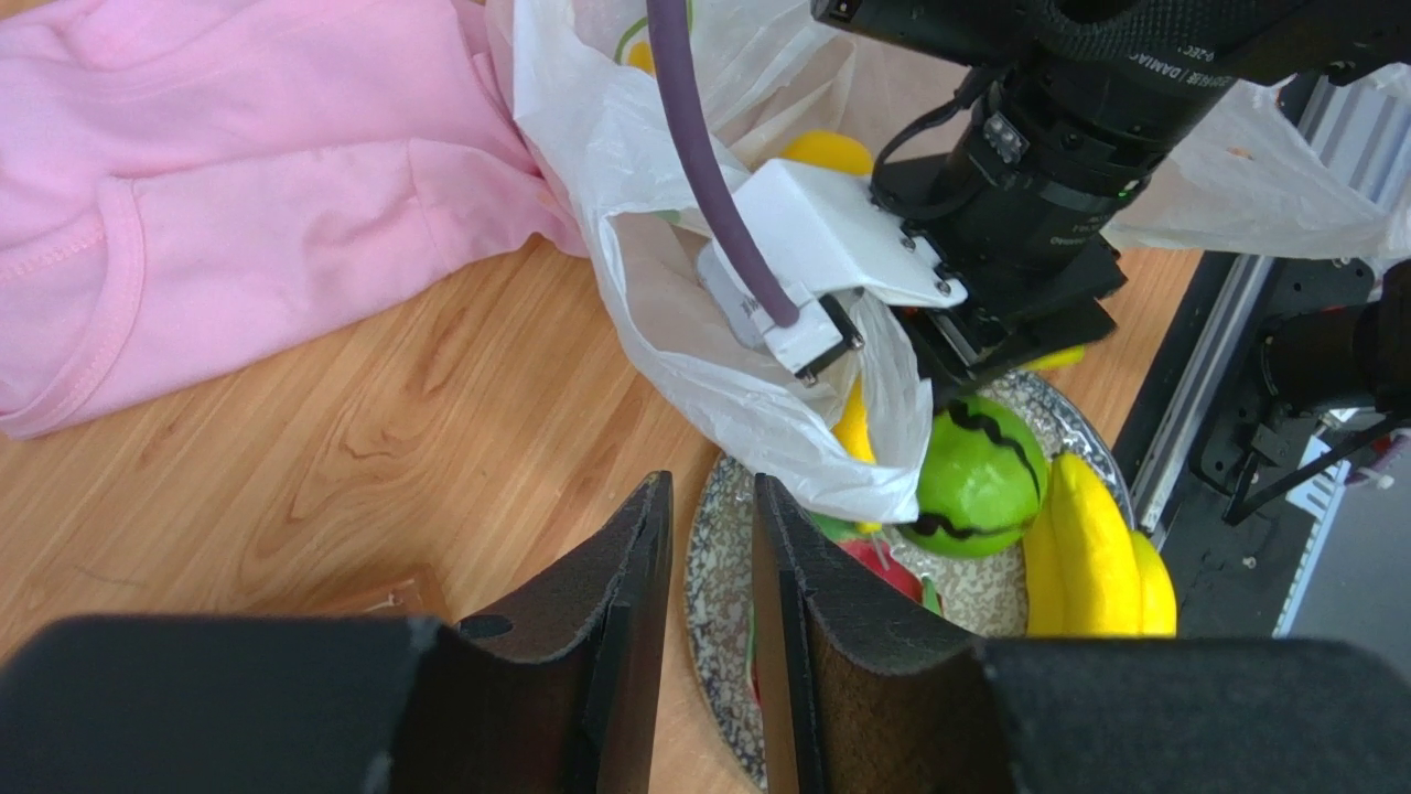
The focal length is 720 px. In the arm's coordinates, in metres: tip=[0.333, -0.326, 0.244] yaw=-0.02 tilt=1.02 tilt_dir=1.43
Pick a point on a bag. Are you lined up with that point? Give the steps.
Bag: at (796, 78)
Spot straight below the gripper: (625, 496)
Error right in the picture ≈ 0.090 m
Error up in the picture ≈ 0.239 m
Picture right, in the arm's axes = (cos(yaw), sin(yaw)) = (cos(-0.02), sin(-0.02)) = (1.000, -0.020)
Picture up, in the arm's axes = (-sin(yaw), cos(yaw)) = (0.020, 1.000)
Move = error right × picture right + error up × picture up = 0.090 × (1.000, -0.020) + 0.239 × (0.020, 1.000) = (0.095, 0.237) m
Target = tip + move = (0.333, -0.326) + (0.095, 0.237) = (0.428, -0.089) m
Distance to move = √(0.095² + 0.237²) = 0.255 m
Lined up (within 0.02 m)? 0.255 ≥ 0.02, so no
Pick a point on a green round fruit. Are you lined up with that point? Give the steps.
Green round fruit: at (982, 489)
Spot straight below the gripper: (625, 496)
Error right in the picture ≈ 0.162 m
Error up in the picture ≈ 0.005 m
Picture right, in the arm's axes = (cos(yaw), sin(yaw)) = (cos(-0.02), sin(-0.02)) = (1.000, -0.020)
Picture up, in the arm's axes = (-sin(yaw), cos(yaw)) = (0.020, 1.000)
Move = error right × picture right + error up × picture up = 0.162 × (1.000, -0.020) + 0.005 × (0.020, 1.000) = (0.162, 0.002) m
Target = tip + move = (0.333, -0.326) + (0.162, 0.002) = (0.495, -0.324) m
Distance to move = √(0.162² + 0.002²) = 0.162 m
Lined up (within 0.02 m)? 0.162 ≥ 0.02, so no
